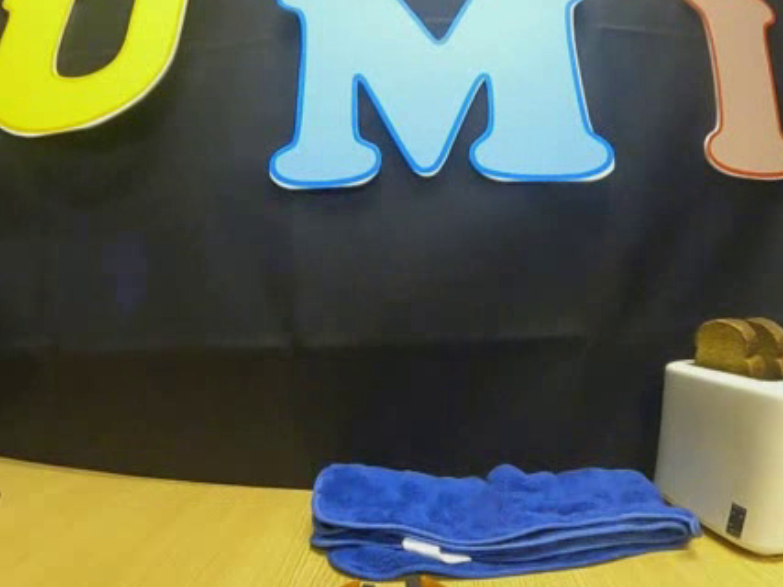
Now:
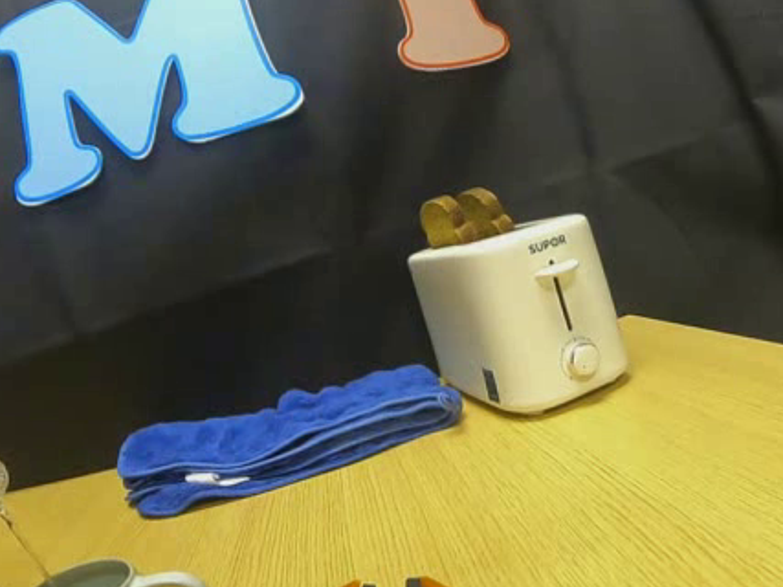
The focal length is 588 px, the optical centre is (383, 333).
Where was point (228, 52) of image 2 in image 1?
[545, 91]
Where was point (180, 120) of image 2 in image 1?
[478, 148]
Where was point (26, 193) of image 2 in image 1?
[282, 172]
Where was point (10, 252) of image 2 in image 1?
[240, 230]
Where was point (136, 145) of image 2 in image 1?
[424, 160]
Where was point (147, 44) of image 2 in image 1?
[458, 54]
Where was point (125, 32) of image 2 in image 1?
[436, 31]
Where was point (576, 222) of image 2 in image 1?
out of view
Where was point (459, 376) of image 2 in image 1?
[695, 501]
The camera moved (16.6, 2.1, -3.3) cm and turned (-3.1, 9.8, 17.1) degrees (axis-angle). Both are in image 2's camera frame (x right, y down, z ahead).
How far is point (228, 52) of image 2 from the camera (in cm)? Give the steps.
Match in image 1: (545, 91)
Lens distortion: too large to triangulate
Depth: about 63.1 cm
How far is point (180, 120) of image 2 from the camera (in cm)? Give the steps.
Match in image 1: (478, 148)
Lens distortion: too large to triangulate
Depth: about 62.9 cm
